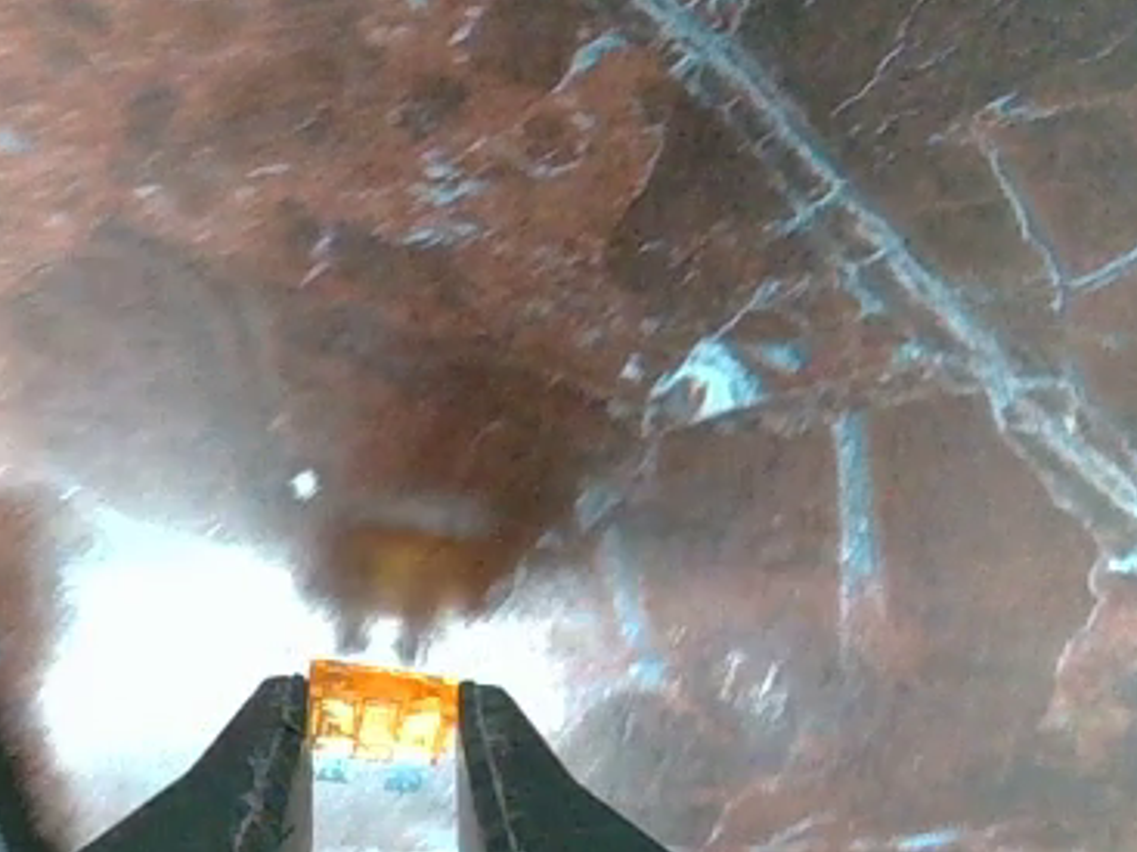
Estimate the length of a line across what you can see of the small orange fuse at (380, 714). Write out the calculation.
True size ≈ 1.0 cm
Endpoints: (377, 756), (385, 670)
Apparent size = √((385 − 377)² + (756 − 670)²) = 86 px
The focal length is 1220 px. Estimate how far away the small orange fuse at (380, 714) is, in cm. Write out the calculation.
Depth = focal length × true size ÷ apparent size = 1220 × 1.0 ÷ 86 = 14.2 cm
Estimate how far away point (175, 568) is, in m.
0.16
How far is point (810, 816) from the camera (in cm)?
17.4
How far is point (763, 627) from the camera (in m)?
0.16
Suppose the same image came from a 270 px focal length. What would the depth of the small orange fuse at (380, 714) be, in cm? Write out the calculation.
Depth = focal length × true size ÷ apparent size = 270 × 1.0 ÷ 86 = 3.1 cm
